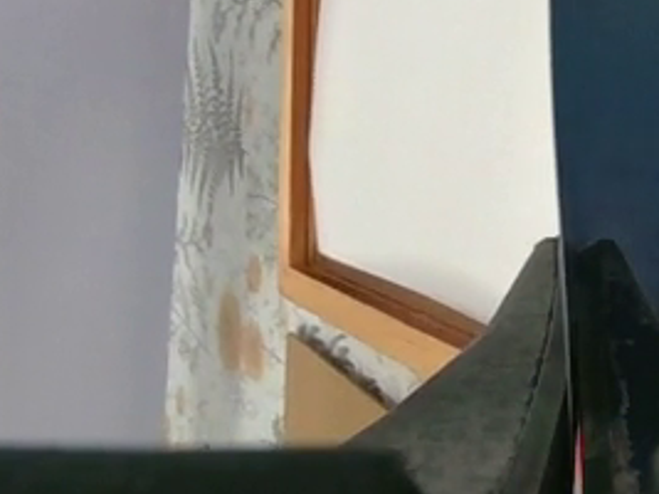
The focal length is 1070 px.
> Between point (415, 16) and point (657, 435), what's closest to the camera?
Point (657, 435)
> Give me the depth of point (225, 48). A rough figure will do. Say it as you would aloud.
Fifty-nine centimetres
> Straight-line distance, point (53, 324) to point (576, 302)? A rough figure will do. Say it as you would aloud.
Sixty-six centimetres
> Report the depth difference of point (183, 53) with respect to point (425, 156). A rough figure will do. Say it as you would aloud.
Thirty-five centimetres
> Is it point (53, 324) or point (576, 302) that's farther from the camera?
Point (53, 324)
> Find the distance between point (183, 53) and point (415, 16). A rough figure will do. Say it as you would aloud.
Thirty-six centimetres
